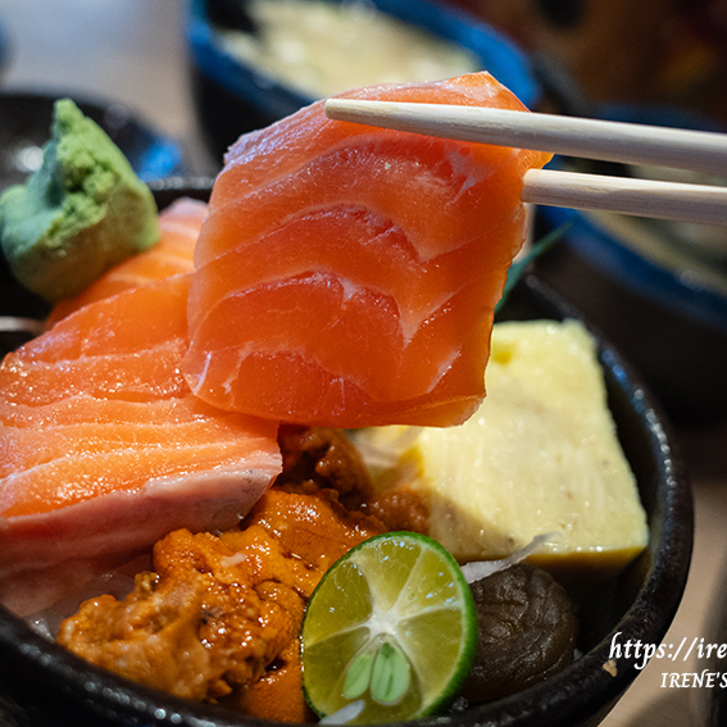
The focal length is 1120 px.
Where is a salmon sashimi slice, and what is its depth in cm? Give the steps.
Position in the image: (355, 266)
Opposite edges: (214, 404), (522, 104)
Apparent span = √((522 − 214)² + (404 − 104)²) = 430 px
Physical span ≈ 6.1 cm
Depth = focal length × physical span ÷ apparent span = 1120 × 6.1 ÷ 430 = 15.9 cm
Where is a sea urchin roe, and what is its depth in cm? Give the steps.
Position in the image: (225, 604)
Opposite edges: (107, 668), (373, 519)
Apparent span = √((373 − 107)² + (668 − 519)²) = 305 px
Physical span ≈ 4.0 cm
Depth = focal length × physical span ÷ apparent span = 1120 × 4.0 ÷ 305 = 14.7 cm
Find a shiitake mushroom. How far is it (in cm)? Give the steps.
Position in the image: (519, 631)
Opposite edges: (494, 698), (543, 571)
Apparent span = √((543 − 494)² + (698 − 571)²) = 136 px
Physical span ≈ 1.9 cm
Depth = focal length × physical span ÷ apparent span = 1120 × 1.9 ÷ 136 = 15.6 cm
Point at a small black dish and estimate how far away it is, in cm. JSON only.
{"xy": [4, 145], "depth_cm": 30.5}
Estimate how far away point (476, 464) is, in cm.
18.7
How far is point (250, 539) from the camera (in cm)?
15.7
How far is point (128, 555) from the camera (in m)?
0.158
